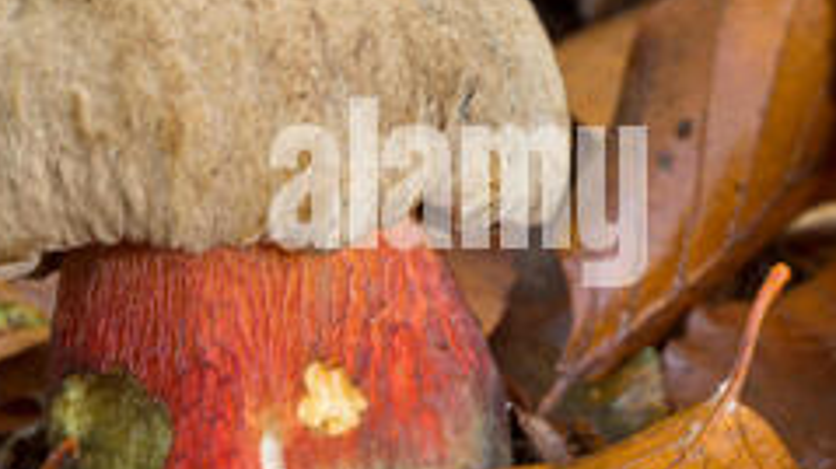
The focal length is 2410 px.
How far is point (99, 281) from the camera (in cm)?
30.8
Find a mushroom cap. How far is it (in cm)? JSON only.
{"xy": [222, 68], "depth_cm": 27.6}
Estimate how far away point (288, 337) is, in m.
0.303
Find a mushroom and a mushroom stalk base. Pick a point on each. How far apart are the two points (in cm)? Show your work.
Mushroom: at (187, 187), depth ≈ 27.6 cm
Mushroom stalk base: at (285, 404), depth ≈ 30.2 cm
Gap in the image plane ≈ 2.8 cm
Depth gap = 30.2 - 27.6 = 2.6 cm
Distance = √(gap in the image plane² + depth gap²) = √(2.8² + 2.6²) = 3.8 cm
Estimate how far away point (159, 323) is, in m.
0.305
